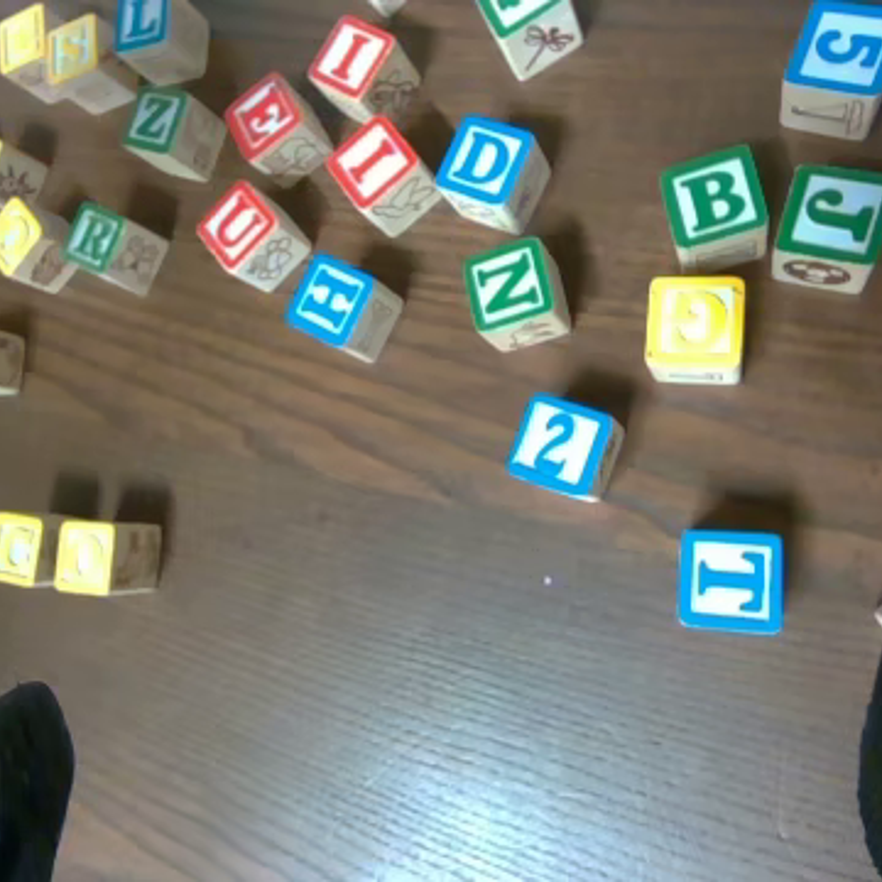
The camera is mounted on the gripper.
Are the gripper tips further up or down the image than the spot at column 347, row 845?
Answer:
In the image, the gripper tips appear further up.
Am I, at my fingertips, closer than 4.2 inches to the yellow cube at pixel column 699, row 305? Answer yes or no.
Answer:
No
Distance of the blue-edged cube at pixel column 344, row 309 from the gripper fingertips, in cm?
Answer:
About 23.1 centimeters from the blue-edged cube at pixel column 344, row 309.
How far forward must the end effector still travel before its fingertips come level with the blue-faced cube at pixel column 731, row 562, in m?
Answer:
Something like 0.137 meters.
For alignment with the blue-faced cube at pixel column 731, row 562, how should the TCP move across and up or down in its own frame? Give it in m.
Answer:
Aligning the claw with the blue-faced cube at pixel column 731, row 562 in the gripper's frame takes 0.088 meters right and 0.066 meters down.
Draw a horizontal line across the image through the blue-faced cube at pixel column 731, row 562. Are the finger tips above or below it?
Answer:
In the image, the finger tips are below the blue-faced cube at pixel column 731, row 562.
